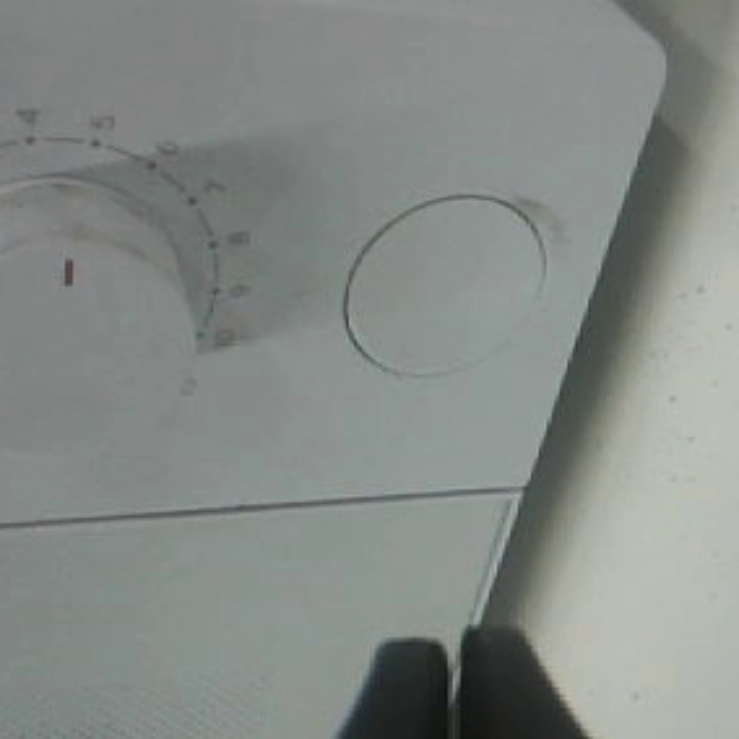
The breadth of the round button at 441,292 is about 3.4 cm.
